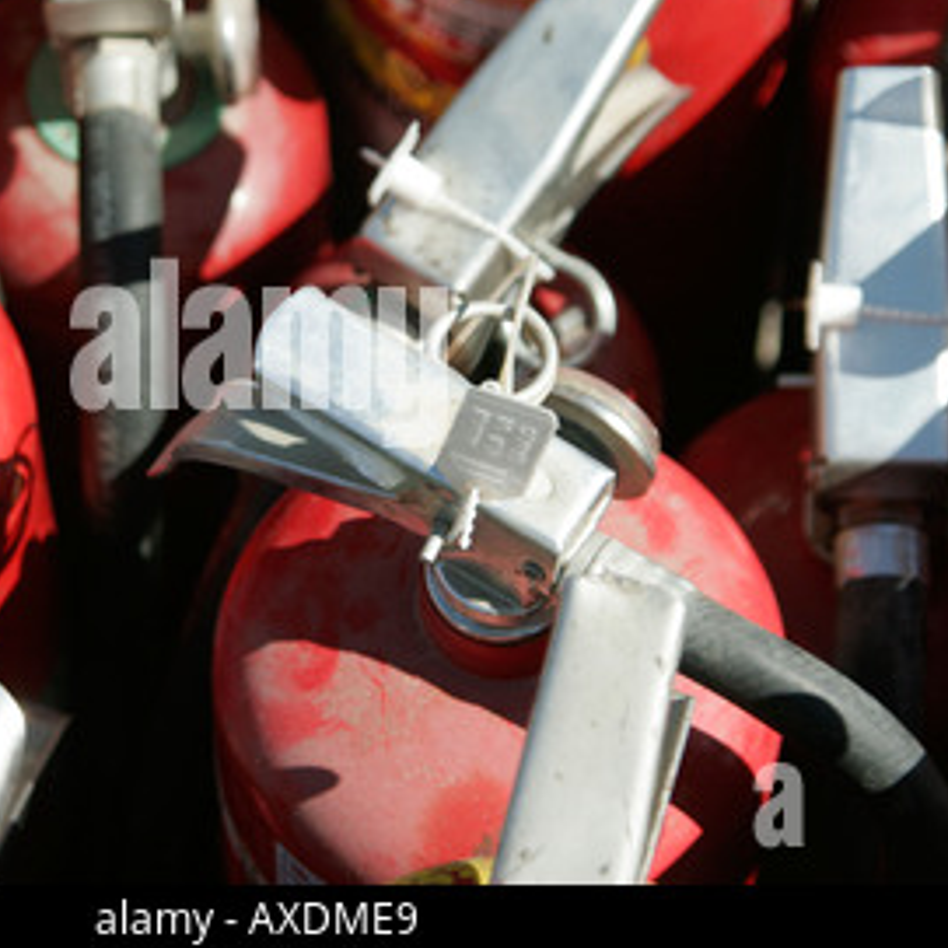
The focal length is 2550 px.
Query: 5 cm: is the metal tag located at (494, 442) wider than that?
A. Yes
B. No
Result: B.
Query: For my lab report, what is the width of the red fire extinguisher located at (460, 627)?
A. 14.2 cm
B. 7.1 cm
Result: A.
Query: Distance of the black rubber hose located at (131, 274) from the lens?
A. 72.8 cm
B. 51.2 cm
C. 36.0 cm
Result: A.
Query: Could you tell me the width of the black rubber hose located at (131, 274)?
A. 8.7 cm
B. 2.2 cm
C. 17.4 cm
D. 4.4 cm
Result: B.
